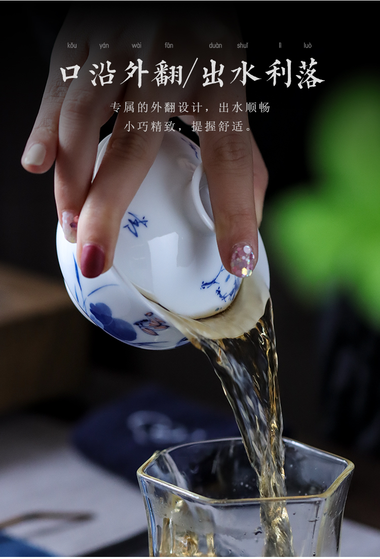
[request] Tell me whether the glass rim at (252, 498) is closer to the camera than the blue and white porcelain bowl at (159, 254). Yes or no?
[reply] yes
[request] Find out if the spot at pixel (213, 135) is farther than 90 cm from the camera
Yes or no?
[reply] no
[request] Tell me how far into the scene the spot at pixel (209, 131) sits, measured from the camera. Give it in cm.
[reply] The depth is 40.5 cm.
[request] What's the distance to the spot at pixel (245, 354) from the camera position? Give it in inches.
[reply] Roughly 16.1 in.
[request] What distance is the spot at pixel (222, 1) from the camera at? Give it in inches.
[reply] Looks like 17.5 in.
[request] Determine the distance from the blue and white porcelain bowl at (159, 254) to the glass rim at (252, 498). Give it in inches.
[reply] roughly 4.3 in
